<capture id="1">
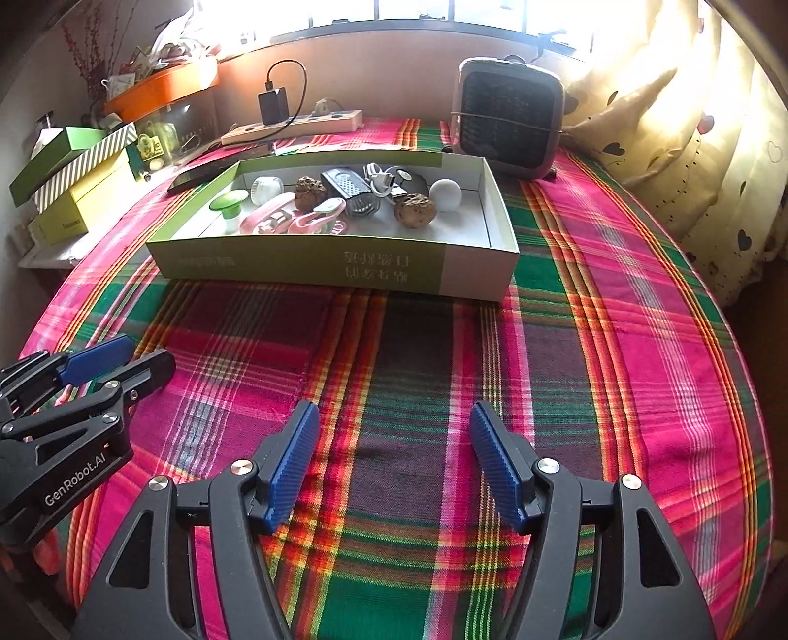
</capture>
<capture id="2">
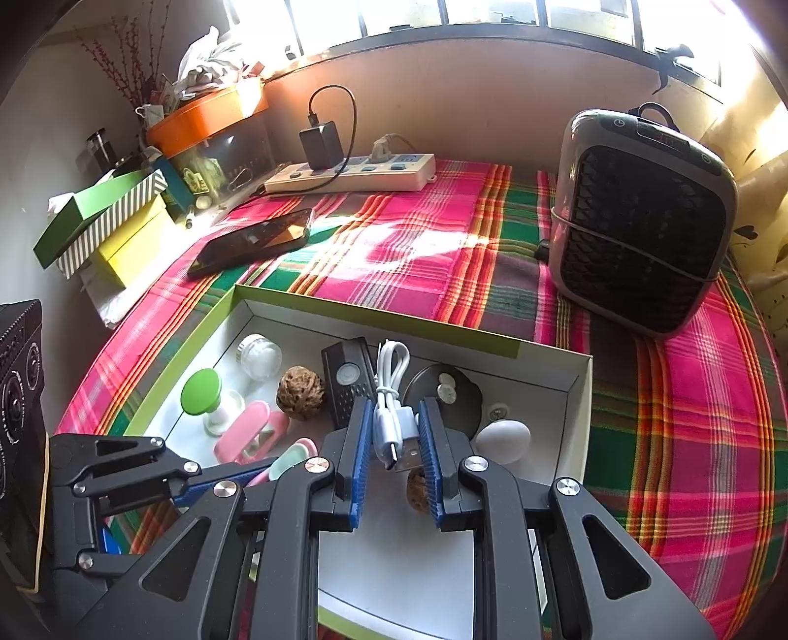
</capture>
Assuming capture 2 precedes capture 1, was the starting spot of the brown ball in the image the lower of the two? Yes.
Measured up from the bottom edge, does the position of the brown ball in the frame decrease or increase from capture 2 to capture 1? Increase.
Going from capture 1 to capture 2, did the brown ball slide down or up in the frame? Down.
